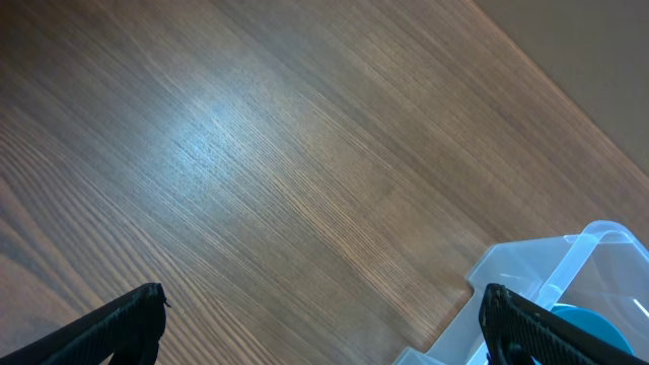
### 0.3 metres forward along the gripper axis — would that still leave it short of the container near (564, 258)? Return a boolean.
False

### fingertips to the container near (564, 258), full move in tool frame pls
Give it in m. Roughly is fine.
Right 0.19 metres / down 0.10 metres / forward 0.14 metres.

